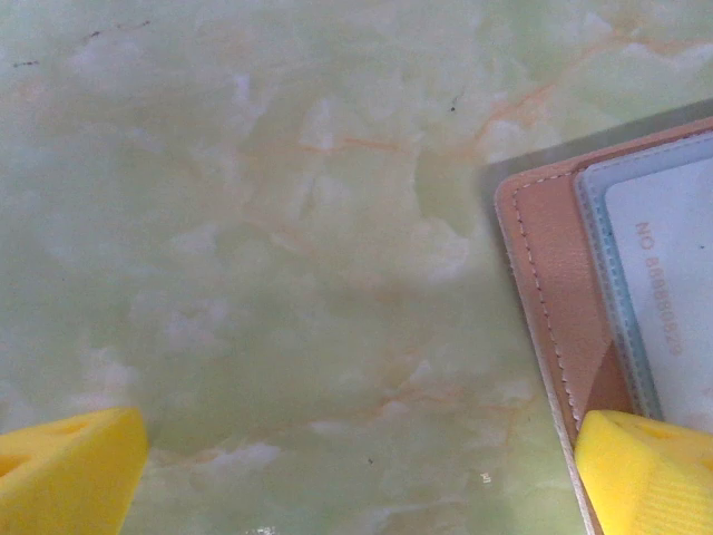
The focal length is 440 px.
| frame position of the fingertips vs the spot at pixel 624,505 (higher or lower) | higher |
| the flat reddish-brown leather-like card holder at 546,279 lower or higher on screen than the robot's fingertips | higher |
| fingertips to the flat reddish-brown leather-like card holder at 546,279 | 0.048 metres |
